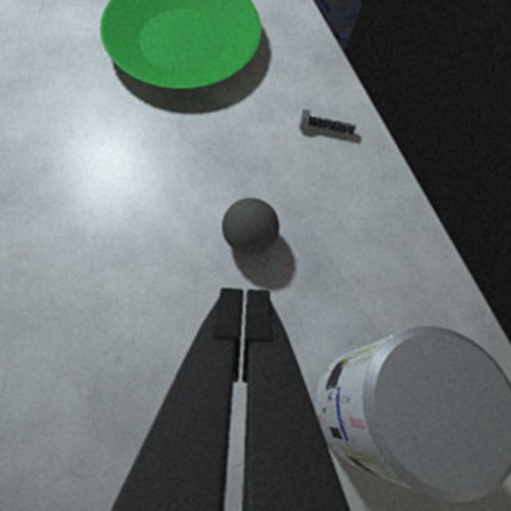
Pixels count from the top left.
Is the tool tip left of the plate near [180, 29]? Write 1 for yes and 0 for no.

0

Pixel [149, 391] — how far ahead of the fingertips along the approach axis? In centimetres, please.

Estimated 11.5cm.

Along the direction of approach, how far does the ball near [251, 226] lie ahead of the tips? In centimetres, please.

Around 16.8cm to go.

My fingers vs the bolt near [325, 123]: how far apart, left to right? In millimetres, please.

I'd say 62mm right.

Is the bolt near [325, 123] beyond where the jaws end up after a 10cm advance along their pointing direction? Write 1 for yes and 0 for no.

1

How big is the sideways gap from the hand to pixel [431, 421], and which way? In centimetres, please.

8.3cm right or so.

